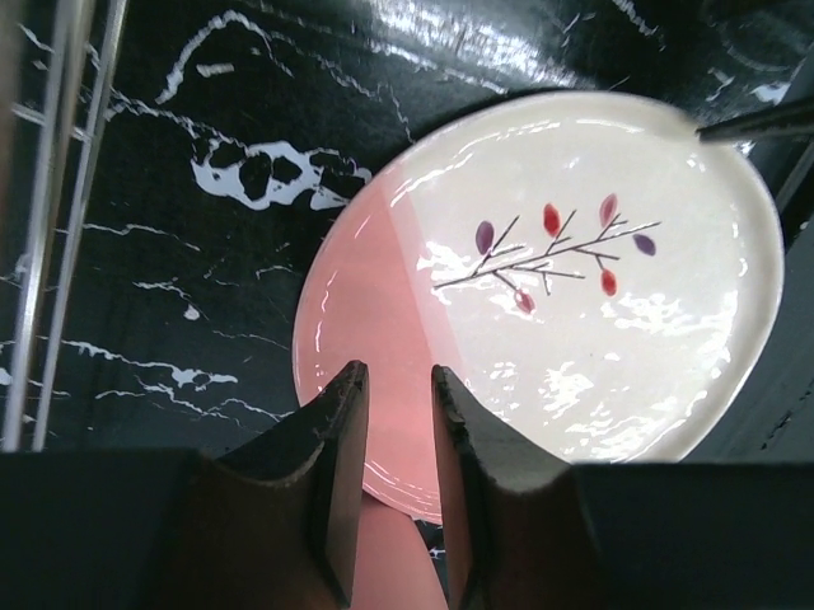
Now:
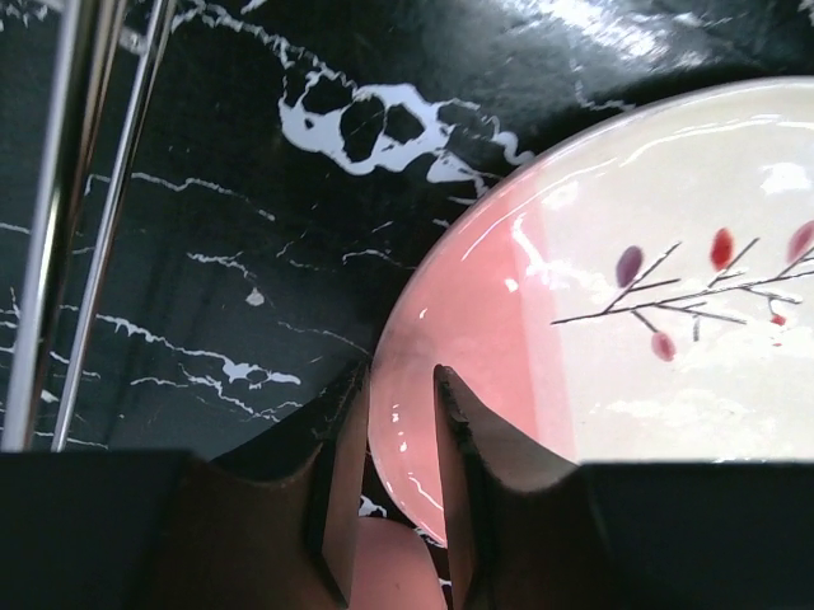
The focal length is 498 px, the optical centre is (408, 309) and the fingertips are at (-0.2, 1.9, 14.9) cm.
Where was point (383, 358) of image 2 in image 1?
[298, 350]
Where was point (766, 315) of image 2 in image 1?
[597, 270]
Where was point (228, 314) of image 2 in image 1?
[171, 329]
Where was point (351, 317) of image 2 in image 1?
[270, 320]
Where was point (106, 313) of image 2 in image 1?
[70, 338]
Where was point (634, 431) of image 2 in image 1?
[517, 377]
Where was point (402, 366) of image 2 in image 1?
[314, 355]
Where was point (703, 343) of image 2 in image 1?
[555, 297]
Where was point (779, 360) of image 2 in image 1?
[616, 307]
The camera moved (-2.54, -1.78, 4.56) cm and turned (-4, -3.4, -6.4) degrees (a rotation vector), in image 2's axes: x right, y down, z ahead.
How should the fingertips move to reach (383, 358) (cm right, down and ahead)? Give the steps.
Same point in image 1: (298, 350)
Lens distortion: small
Corrected for the turn = (298, 350) rotated by (4, 3.4, 6.4) degrees = (327, 304)
Parallax in x = 327 - 383 = -56 px
Pixels from centre = 327 - 408 = -81 px
Depth = (focal length * move right - pixels from centre * move ahead) / parallax = (498 * (-2.54) - (-81) * 4.56) / (-56) = (-1264.92 - (-369.36)) / (-56) = -895.56 / (-56) = 16.0 cm
Right of the camera = (x - centre x) * depth / focal length = (383 - 408) * 16.0 / 498 = -0.8 cm
Down from the camera = (y - centre y) * depth / focal length = (358 - 309) * 16.0 / 498 = 1.6 cm
From the fingertips = (right, down, depth) - fingertips = (-0.8, 1.6, 16.0) - (-0.2, 1.9, 14.9) = (-0.6, -0.3, 1.1) cm
Between the fingers? maybe
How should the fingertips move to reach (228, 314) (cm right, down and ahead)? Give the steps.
Same point in image 1: (171, 329)
Lens distortion: small
Corrected for the turn = (171, 329) rotated by (4, 3.4, 6.4) degrees = (207, 270)
Parallax in y = 270 - 314 = -44 px
Pixels from centre = 270 - 309 = -39 px
Depth = (focal length * move down - pixels from centre * move ahead) / parallax = (498 * (-1.78) - (-39) * 4.56) / (-44) = (-886.44 - (-177.84)) / (-44) = -708.6 / (-44) = 16.1 cm
Right of the camera = (x - centre x) * depth / focal length = (228 - 408) * 16.1 / 498 = -5.8 cm
Down from the camera = (y - centre y) * depth / focal length = (314 - 309) * 16.1 / 498 = 0.2 cm
From the fingertips = (right, down, depth) - fingertips = (-5.8, 0.2, 16.1) - (-0.2, 1.9, 14.9) = (-5.6, -1.7, 1.2) cm
Between the fingers? no
